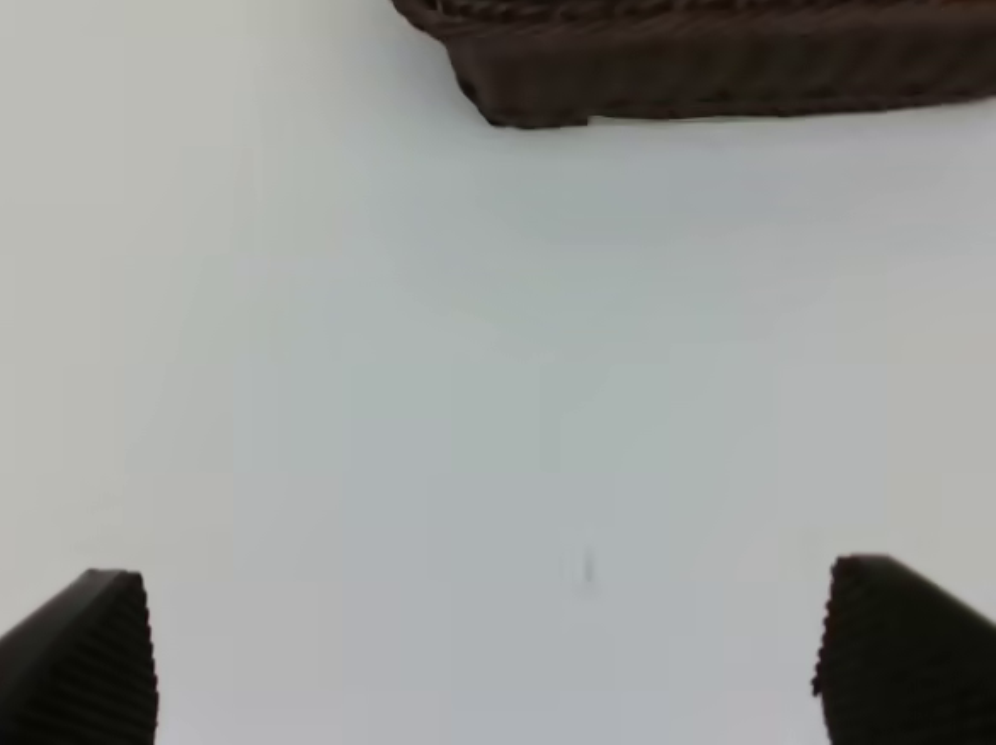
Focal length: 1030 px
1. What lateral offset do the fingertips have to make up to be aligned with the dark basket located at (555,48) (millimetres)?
29 mm right
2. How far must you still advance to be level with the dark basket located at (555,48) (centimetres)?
24.6 cm
